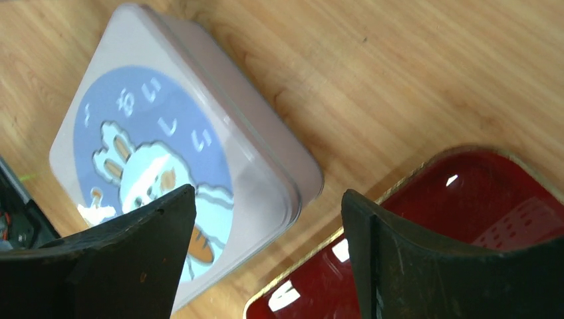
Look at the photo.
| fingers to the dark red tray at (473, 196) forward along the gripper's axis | 1 cm |
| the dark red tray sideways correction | 12 cm to the right |
